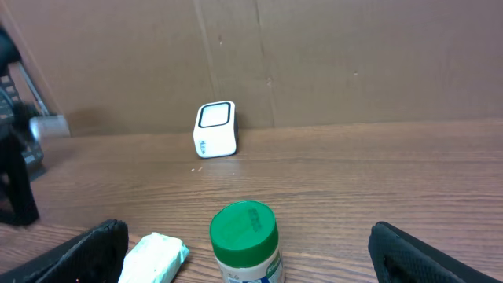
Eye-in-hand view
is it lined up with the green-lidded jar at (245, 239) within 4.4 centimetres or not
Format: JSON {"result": false}
